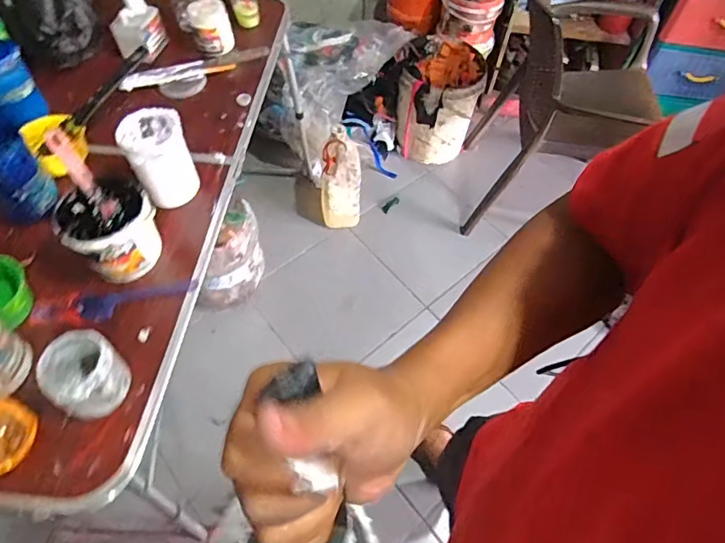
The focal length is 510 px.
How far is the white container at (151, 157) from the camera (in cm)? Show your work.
Opposite edges: (141, 108), (173, 209)
Physical size ≈ 18.2 cm
Apparent size = √((173 − 141)² + (209 − 108)²) = 106 px
Depth = focal length × physical size / apparent size = 510 × 18.2 / 106 = 87.6 cm
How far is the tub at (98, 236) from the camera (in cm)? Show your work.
Opposite edges: (53, 231), (159, 232)
Physical size ≈ 16.9 cm
Apparent size = √((159 − 53)² + (232 − 231)²) = 106 px
Depth = focal length × physical size / apparent size = 510 × 16.9 / 106 = 81.3 cm
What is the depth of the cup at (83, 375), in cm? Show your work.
Opposite edges: (34, 375), (132, 375)
Physical size ≈ 13.0 cm
Apparent size = 132 − 34 = 98 px
Depth = focal length × physical size / apparent size = 510 × 13.0 / 98 = 67.7 cm
